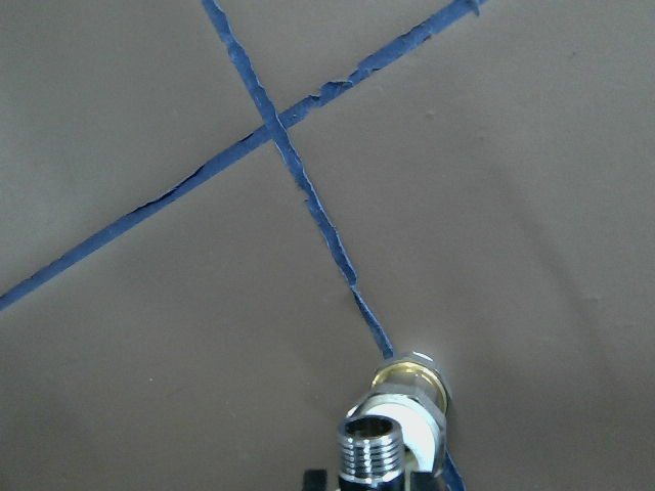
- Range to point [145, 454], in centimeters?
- 32.0 centimeters
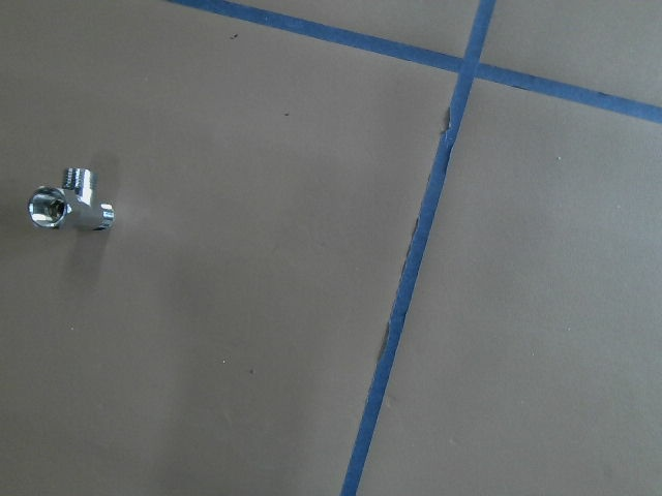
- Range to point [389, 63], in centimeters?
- 32.4 centimeters
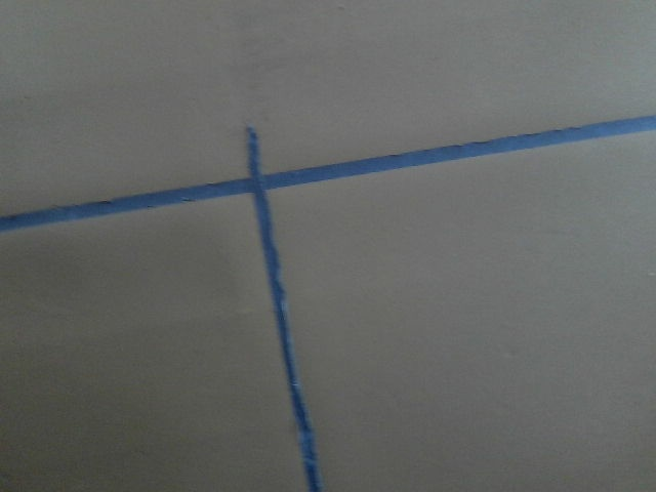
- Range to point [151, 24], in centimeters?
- 34.5 centimeters
